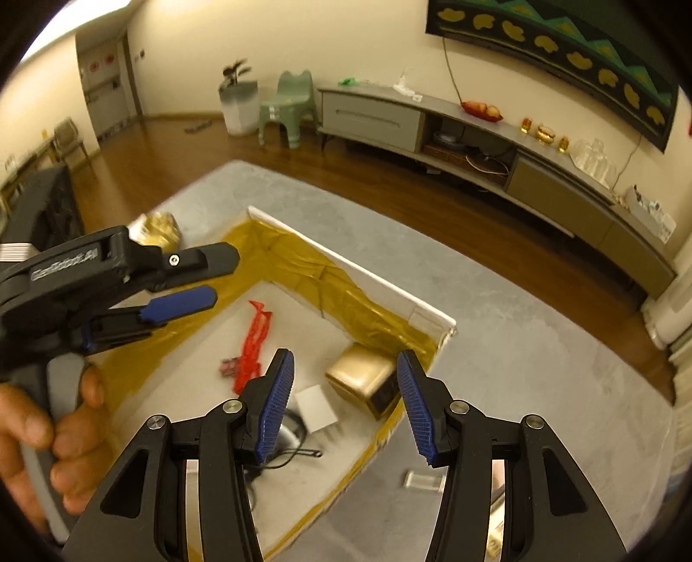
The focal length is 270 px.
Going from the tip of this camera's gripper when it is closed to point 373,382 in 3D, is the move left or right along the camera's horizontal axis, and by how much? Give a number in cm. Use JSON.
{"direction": "right", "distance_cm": 2.5}

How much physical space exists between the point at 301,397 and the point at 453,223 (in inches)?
45.48

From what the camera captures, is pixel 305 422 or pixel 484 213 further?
pixel 484 213

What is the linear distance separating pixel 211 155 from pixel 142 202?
0.636 m

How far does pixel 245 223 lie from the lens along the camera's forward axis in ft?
0.803

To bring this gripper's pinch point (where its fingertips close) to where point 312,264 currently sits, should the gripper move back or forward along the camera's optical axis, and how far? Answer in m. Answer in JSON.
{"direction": "forward", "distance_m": 0.103}

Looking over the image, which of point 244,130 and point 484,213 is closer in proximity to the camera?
point 484,213

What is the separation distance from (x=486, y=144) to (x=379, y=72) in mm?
776

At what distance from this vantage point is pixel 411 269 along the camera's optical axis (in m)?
0.358

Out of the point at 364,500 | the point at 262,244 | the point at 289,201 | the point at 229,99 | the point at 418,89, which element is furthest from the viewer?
the point at 229,99

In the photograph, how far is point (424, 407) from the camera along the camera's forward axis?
7.7cm

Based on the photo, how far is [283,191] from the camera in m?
0.473

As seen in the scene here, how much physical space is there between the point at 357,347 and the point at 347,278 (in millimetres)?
69

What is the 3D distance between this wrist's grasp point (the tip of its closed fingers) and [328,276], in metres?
0.110

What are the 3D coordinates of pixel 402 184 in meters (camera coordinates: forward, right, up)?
(1.349, 0.322, 0.554)

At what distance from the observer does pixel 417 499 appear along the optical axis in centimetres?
18.4

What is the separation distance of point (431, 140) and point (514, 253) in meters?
0.729

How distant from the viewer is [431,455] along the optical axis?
0.062 meters

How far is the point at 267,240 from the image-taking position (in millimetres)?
257

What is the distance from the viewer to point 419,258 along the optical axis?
0.371 meters

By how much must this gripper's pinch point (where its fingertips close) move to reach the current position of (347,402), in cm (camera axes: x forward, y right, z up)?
(11.4, 0.4, -7.7)

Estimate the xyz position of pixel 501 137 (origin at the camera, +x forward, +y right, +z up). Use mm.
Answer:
(886, 699, 656)

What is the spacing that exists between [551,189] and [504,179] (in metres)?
0.263

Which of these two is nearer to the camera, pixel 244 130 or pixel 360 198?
pixel 360 198

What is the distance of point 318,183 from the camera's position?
134.9 centimetres

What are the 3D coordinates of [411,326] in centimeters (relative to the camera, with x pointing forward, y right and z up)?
(20.1, 5.3, -3.1)

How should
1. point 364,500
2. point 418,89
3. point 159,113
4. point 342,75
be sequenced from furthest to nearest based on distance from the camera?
point 159,113 > point 342,75 > point 418,89 > point 364,500
